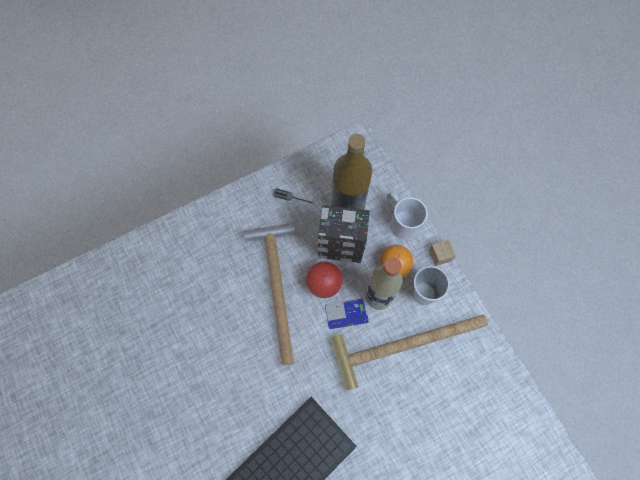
(1) Is the distance from the camera to the mug at (408,216) greater than the distance to the box at (342,233)?
Solution: yes
(2) Seen from the camera, which is farther off, pixel (466,260) or the bottle at (384,284)?
Solution: pixel (466,260)
(3) What's the range from the camera to pixel (327,293), in m?
Solution: about 1.17 m
(4) Based on this photo, what's the distance between the box at (342,233) and pixel (315,184), in m?
Solution: about 0.23 m
(5) Please report the distance between the lens and pixel (565,268). Report lengths in m.
Solution: about 2.03 m
(6) Please report the distance between the lens and pixel (121,31). Report lengths in m.
Solution: about 2.35 m
(7) I'd like to know the distance between the mug at (408,216) and the bottle at (384,284). Report lengths in m.
Solution: about 0.27 m
